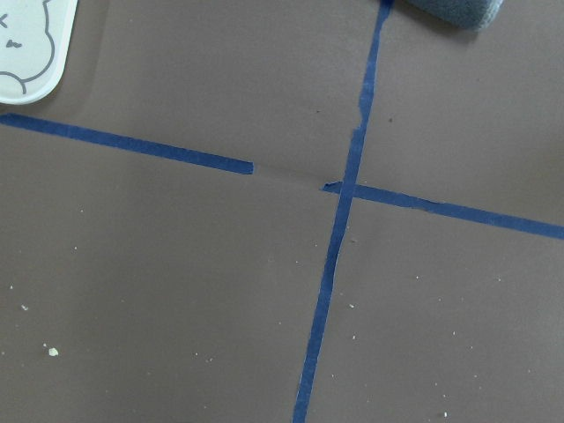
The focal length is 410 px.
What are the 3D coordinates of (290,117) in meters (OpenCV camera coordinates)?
(0.005, -0.069, 0.304)

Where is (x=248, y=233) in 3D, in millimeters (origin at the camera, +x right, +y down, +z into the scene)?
(-26, 18, 304)

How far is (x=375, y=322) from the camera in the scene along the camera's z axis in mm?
307

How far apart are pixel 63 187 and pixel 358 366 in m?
0.256

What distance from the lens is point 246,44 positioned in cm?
30.3

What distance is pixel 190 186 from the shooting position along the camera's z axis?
0.302m

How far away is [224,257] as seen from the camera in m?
0.303

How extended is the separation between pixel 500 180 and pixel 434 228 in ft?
0.206

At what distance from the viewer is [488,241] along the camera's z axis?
12.19 inches

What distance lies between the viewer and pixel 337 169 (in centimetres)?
30.6

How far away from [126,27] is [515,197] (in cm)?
31.8

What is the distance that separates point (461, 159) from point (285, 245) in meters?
0.149

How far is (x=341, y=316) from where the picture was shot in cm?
30.6

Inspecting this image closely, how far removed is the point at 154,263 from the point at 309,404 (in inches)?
6.17

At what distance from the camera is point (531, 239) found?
0.311 m

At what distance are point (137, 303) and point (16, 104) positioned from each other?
17.0 cm

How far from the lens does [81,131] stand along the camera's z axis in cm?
29.9

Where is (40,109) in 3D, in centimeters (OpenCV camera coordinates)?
(-17.8, -7.4, 29.8)
